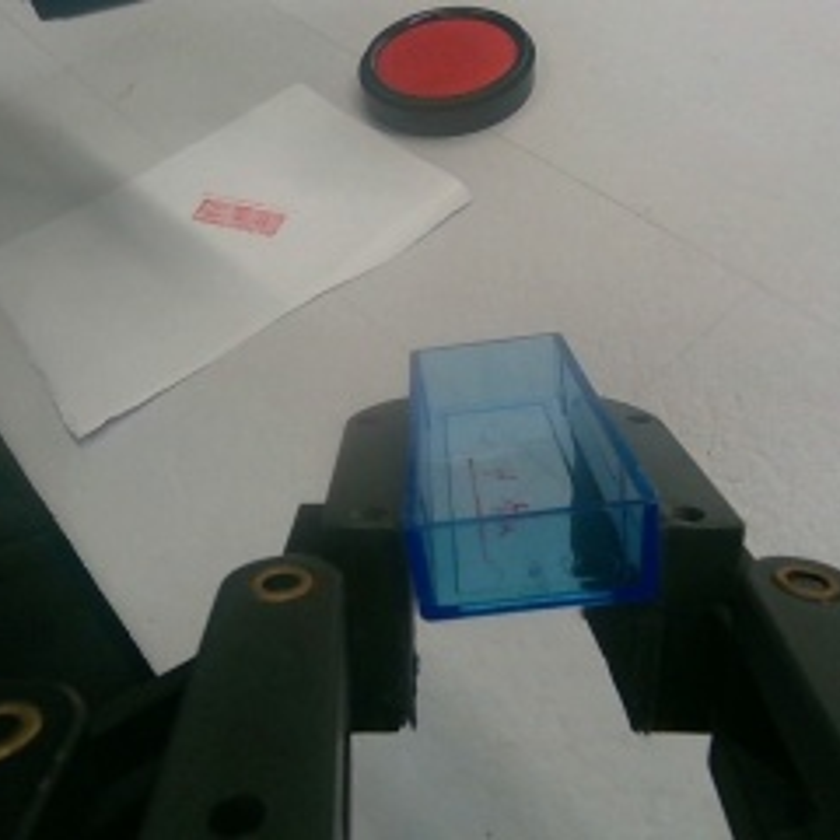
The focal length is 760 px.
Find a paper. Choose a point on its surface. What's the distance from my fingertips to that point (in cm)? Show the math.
Where the fingertips would meet: pixel (489, 463), depth ≈ 11.2 cm
Paper: pixel (292, 201), depth ≈ 27.7 cm
Forward = object depth − fingertip depth = 27.7 − 11.2 = 16.5 cm
Right of the fingertips ≈ -5.9 cm
Down from the fingertips ≈ -8.6 cm
Straight-line distance = √(forward² + right² + down²) = √(16.5² + (-5.9)² + (-8.6)²) = 19.5 cm
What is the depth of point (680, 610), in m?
0.076
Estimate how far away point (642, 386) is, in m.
0.215
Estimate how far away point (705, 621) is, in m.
0.077
